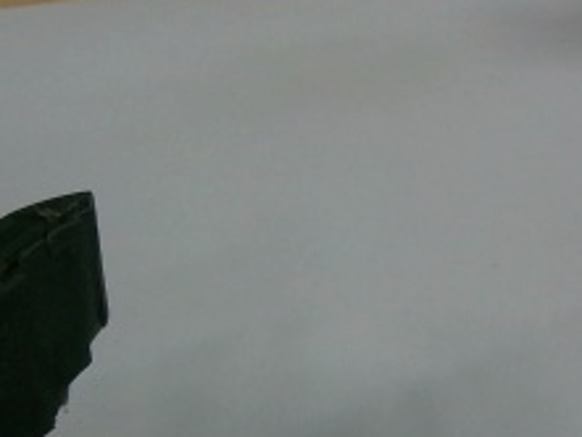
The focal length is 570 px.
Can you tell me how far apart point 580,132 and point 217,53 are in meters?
0.207

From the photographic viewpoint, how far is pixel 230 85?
31.0 cm

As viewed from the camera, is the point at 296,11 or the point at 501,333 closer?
the point at 501,333

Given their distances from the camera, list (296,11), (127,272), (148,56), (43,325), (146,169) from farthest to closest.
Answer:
(296,11), (148,56), (146,169), (127,272), (43,325)

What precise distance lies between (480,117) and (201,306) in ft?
0.598

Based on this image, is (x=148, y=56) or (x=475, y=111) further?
(x=148, y=56)

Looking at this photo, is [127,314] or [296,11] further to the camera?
[296,11]

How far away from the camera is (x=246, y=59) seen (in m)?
0.331

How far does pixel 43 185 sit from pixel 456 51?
0.248 metres

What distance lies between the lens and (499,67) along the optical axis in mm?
336

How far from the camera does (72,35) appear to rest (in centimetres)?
34.2

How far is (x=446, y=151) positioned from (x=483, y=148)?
1.9 cm

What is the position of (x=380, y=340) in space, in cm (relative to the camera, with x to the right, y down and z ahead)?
(3.1, 4.2, 19.7)

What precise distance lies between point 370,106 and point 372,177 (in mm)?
58

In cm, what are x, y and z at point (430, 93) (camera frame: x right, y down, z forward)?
(7.8, -7.0, 31.3)

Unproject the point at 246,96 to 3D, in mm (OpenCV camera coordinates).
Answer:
(-23, -65, 303)

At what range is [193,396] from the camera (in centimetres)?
18.2

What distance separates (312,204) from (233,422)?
101 millimetres

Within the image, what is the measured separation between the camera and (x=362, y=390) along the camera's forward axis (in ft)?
0.604

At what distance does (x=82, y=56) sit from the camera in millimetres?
324

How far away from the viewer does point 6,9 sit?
36.4 cm

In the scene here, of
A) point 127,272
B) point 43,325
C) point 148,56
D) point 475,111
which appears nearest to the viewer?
point 43,325

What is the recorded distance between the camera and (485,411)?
0.589 feet
